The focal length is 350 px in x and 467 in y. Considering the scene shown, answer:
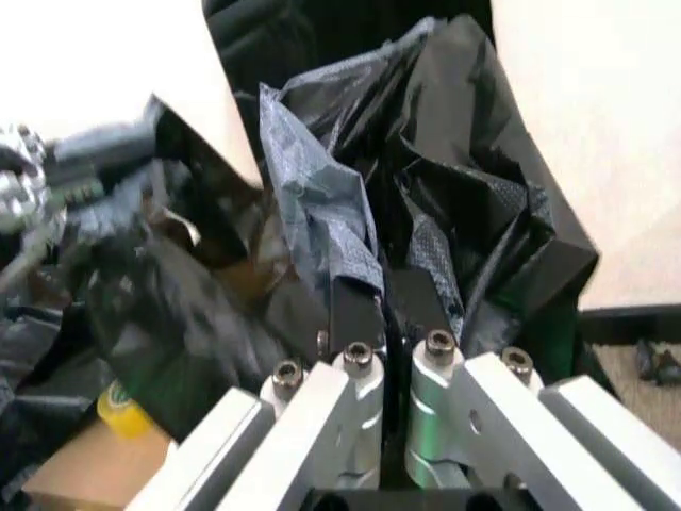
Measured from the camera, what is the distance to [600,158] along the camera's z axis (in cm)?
39.2

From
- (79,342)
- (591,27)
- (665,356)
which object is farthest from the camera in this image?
(79,342)

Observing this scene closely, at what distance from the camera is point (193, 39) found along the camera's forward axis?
437 mm

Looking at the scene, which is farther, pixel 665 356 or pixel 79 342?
pixel 79 342

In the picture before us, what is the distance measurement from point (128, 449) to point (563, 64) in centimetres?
70.5

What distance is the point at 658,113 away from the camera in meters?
0.361

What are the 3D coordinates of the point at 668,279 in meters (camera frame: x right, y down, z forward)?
(0.424, 0.019, 0.436)

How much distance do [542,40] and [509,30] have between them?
0.034 metres

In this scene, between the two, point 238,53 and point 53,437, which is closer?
point 238,53

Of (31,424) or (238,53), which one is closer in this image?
(238,53)

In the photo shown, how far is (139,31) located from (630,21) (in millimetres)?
556

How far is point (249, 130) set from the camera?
1.311 feet

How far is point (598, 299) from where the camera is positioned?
1.552ft

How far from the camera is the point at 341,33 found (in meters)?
0.347

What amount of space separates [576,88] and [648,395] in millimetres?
323

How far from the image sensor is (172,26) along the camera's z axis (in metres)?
0.435

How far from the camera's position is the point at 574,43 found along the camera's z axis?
351 mm

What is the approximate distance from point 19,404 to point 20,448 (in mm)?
54

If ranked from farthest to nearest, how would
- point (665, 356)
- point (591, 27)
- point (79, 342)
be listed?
point (79, 342)
point (665, 356)
point (591, 27)

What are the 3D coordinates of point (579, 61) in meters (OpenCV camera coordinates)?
(0.254, -0.154, 0.357)

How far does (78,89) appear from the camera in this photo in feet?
1.671

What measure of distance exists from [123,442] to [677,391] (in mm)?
795

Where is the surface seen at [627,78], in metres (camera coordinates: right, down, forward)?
(0.301, -0.140, 0.353)
